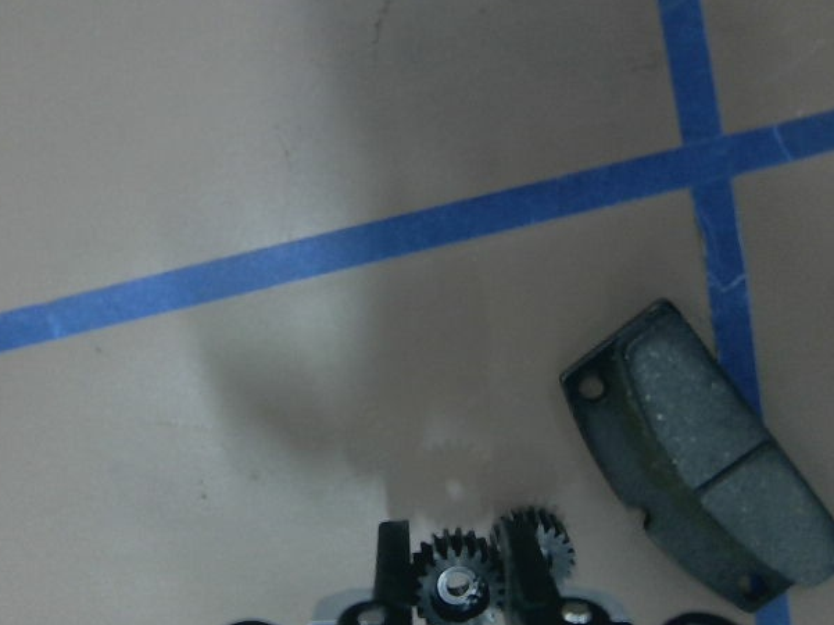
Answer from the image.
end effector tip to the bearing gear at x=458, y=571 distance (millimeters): 9
